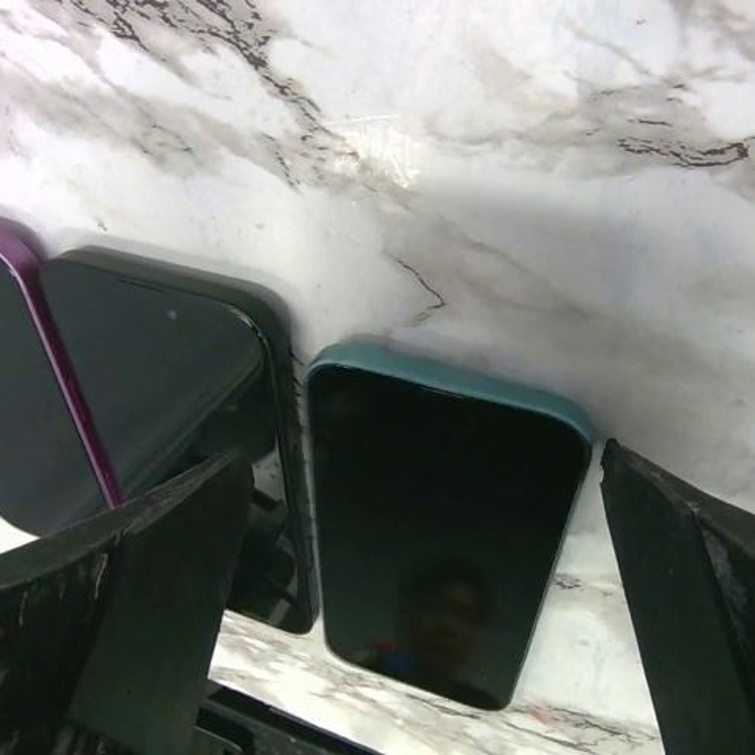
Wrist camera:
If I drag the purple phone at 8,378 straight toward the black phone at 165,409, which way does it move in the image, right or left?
Right

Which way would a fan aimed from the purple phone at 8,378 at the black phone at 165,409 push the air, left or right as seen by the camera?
Right

